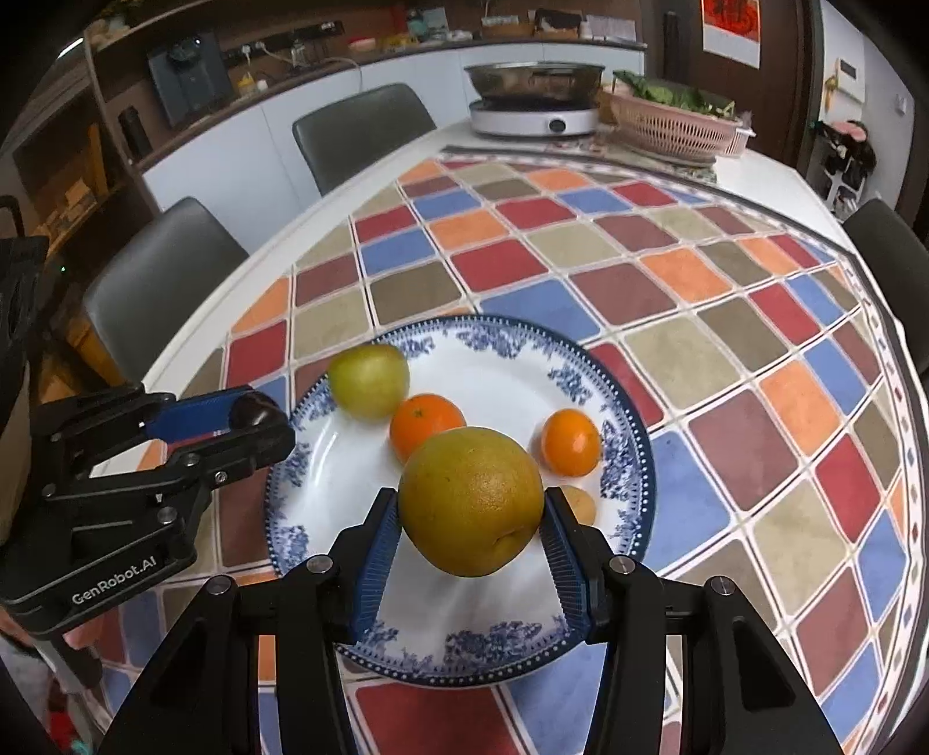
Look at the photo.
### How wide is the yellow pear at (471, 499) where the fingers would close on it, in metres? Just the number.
0.047

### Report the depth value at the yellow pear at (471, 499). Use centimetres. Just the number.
9.5

